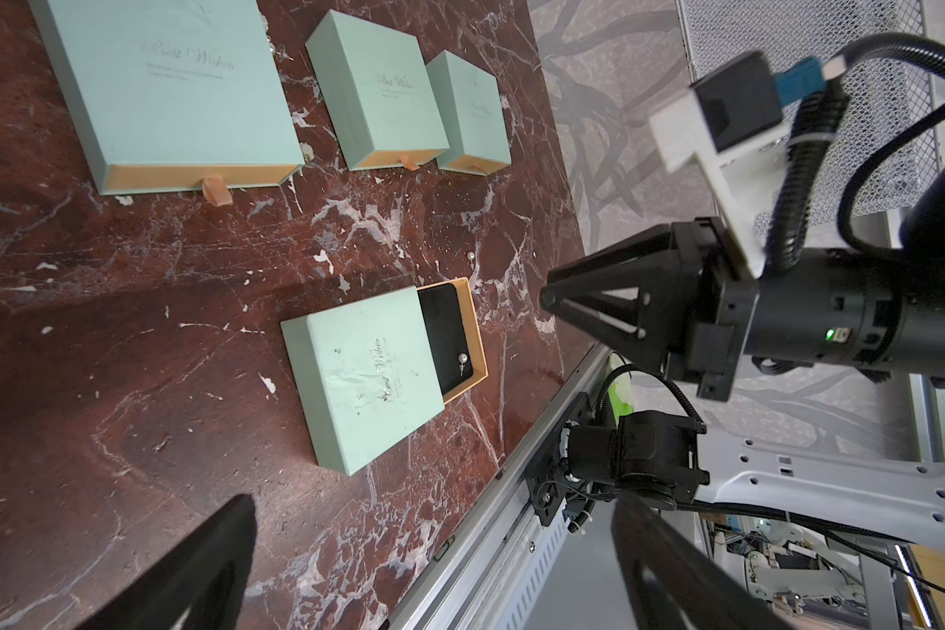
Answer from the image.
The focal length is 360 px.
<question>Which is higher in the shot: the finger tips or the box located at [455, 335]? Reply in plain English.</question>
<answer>In the shot, the box located at [455, 335] appears higher than the finger tips.</answer>
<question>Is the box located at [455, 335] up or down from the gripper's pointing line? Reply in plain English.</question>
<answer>For pointing at the box located at [455, 335], the required vertical shift in the gripper frame is down.</answer>
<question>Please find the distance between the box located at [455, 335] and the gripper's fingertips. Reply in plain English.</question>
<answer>The Euclidean distance from the gripper fingertips to the box located at [455, 335] is 23.2cm.</answer>
